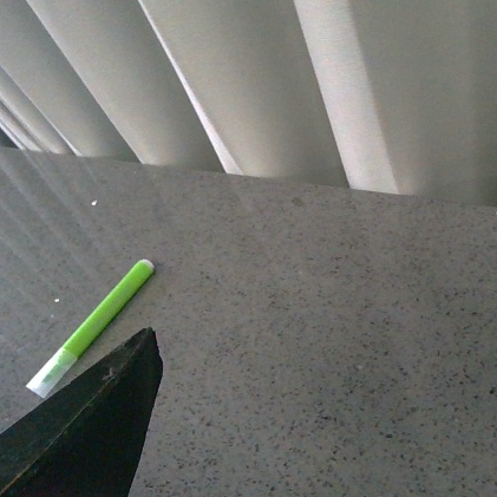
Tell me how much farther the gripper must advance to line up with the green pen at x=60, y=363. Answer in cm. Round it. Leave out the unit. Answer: 19
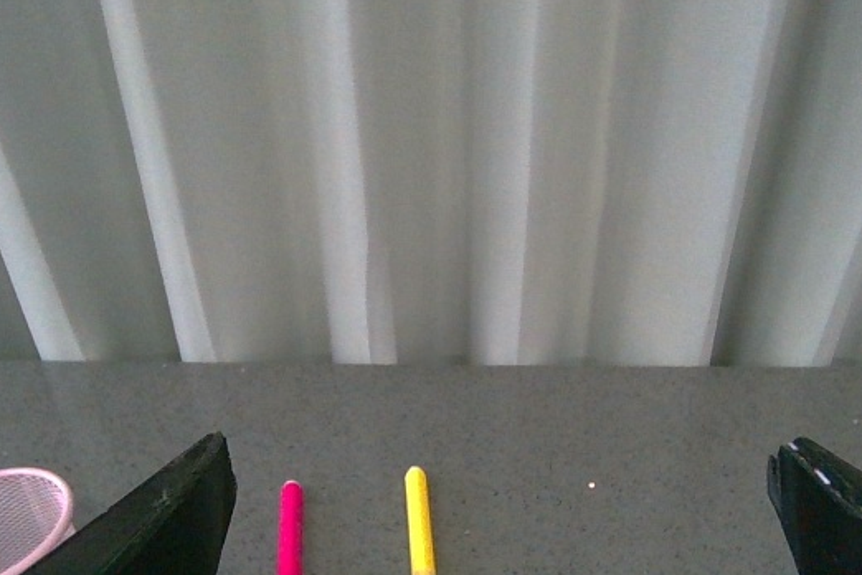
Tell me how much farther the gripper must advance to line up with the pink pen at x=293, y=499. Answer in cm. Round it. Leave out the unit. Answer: 27
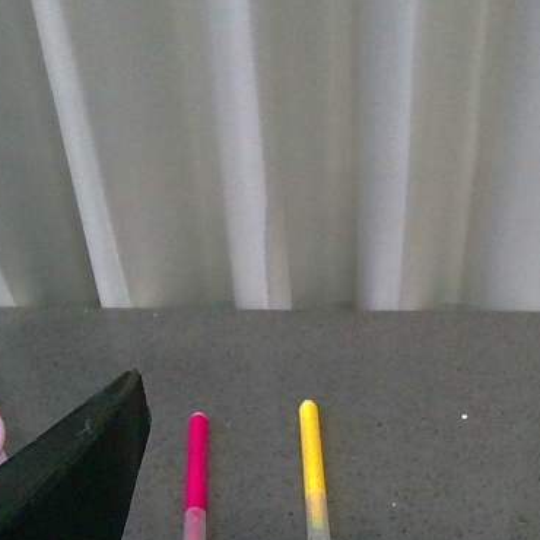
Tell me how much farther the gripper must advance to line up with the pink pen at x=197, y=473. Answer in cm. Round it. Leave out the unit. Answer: 22
